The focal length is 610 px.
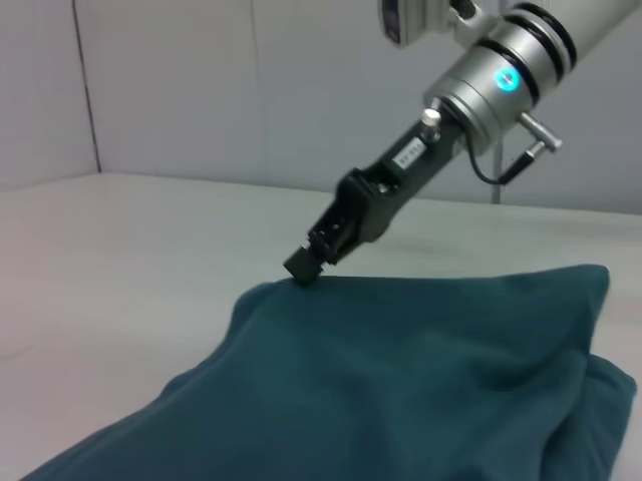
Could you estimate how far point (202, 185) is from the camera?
1.043 meters

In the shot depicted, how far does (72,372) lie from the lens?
420 mm

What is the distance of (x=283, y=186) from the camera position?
3.326 ft

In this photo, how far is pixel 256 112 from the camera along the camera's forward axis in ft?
3.268

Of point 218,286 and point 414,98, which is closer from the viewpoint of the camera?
point 218,286

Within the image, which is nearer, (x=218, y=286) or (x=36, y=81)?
(x=218, y=286)

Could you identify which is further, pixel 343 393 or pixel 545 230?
pixel 545 230

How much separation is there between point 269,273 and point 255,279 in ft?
0.066

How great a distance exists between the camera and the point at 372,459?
0.291 m

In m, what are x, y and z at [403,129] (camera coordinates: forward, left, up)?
(0.881, -0.128, 0.166)

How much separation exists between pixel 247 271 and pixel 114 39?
67.7 cm

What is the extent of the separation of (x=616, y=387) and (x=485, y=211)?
0.460m

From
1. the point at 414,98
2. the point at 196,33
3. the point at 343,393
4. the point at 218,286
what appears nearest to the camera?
the point at 343,393

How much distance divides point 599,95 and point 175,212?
56.8cm

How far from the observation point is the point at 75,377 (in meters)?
0.413

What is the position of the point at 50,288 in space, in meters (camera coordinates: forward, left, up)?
(0.584, 0.250, -0.041)

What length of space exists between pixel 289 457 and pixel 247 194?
70.3 cm

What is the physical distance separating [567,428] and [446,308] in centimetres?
12.8

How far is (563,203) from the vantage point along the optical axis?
31.43 inches

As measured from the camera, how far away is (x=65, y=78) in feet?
3.630

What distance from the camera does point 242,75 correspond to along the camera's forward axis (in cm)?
98.8

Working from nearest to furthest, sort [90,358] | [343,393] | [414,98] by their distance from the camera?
[343,393] < [90,358] < [414,98]

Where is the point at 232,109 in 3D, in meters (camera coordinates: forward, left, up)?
(1.018, 0.137, 0.225)
